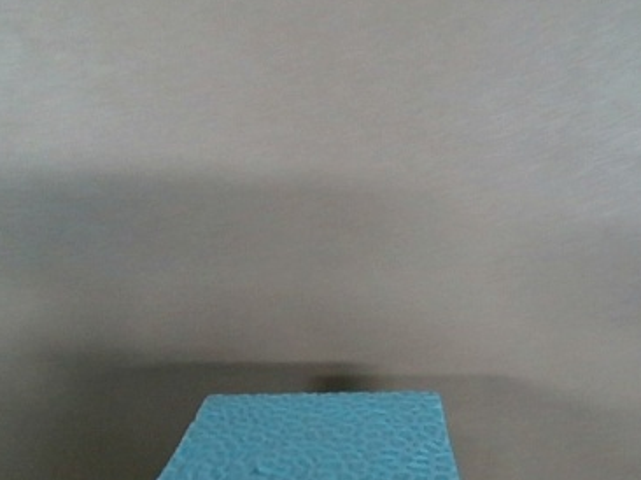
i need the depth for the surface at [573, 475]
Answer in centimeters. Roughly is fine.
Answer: 20
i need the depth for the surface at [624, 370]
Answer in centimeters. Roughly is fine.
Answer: 20
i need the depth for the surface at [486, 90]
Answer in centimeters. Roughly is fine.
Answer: 20
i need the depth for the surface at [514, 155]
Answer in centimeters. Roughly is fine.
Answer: 20
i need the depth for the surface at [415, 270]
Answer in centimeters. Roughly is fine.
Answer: 20
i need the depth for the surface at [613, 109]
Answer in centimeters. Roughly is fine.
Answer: 19
